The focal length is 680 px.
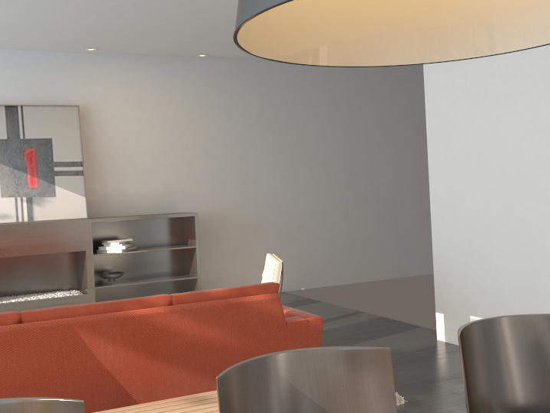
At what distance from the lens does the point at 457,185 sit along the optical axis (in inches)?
223

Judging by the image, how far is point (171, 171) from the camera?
28.1 ft

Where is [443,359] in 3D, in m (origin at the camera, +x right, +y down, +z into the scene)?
(1.32, 1.19, 5.37)

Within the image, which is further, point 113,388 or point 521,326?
point 113,388

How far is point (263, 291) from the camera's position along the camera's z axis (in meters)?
3.85

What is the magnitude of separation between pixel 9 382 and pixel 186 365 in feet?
2.91

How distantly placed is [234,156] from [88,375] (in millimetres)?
5767

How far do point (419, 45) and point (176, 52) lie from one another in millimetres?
7387

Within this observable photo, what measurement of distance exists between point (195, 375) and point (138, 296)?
15.5 feet

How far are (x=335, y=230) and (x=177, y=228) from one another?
2398 mm

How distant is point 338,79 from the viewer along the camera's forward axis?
967 cm

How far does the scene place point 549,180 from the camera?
190 inches

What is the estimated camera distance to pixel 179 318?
11.7 feet

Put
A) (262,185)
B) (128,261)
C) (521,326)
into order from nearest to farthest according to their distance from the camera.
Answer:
1. (521,326)
2. (128,261)
3. (262,185)

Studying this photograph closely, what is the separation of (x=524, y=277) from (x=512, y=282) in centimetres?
13

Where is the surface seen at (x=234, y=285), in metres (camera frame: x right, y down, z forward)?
(-0.54, 1.04, 8.95)

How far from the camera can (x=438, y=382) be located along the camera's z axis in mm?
4742

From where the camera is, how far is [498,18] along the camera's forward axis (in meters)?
1.19

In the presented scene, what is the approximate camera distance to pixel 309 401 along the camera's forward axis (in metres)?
1.75

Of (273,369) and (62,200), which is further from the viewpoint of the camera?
(62,200)

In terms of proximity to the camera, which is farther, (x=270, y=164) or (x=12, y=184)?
(x=270, y=164)

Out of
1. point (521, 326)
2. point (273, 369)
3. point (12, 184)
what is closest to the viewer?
point (273, 369)

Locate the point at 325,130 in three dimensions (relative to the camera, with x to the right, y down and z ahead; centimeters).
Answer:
(72, -108, 957)
